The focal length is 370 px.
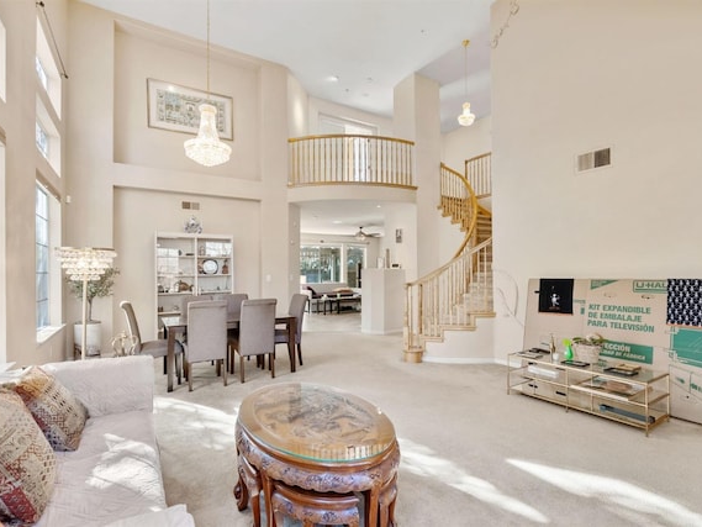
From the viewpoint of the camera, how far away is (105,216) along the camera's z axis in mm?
5607

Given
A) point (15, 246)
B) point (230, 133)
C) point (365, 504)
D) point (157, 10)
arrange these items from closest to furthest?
1. point (365, 504)
2. point (15, 246)
3. point (157, 10)
4. point (230, 133)

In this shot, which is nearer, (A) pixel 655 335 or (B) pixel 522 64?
(A) pixel 655 335

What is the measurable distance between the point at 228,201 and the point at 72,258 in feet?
11.4

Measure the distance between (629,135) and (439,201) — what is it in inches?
159

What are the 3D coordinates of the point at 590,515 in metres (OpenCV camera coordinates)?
(1.27, 1.34, 1.91)

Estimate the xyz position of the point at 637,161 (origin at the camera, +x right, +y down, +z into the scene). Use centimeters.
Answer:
(283, -101, 354)

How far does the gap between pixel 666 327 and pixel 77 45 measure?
8.05 metres

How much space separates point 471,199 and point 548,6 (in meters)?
3.23

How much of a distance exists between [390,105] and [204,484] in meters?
8.76

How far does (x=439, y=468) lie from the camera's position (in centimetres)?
238

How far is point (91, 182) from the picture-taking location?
5533 mm

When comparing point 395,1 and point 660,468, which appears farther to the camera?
point 395,1

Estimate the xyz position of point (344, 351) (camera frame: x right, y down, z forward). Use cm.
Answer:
(-9, 141, 590)

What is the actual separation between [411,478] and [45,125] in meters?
5.69

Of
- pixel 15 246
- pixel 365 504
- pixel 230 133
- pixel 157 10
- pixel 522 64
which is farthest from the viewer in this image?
pixel 230 133

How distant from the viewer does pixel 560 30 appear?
4.24 m

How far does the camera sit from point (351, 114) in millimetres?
9246

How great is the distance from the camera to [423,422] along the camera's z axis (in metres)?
3.09

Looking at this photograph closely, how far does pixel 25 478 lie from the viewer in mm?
1349

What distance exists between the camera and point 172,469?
2434 millimetres

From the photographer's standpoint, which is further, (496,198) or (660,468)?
(496,198)

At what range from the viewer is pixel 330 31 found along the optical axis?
6142 mm
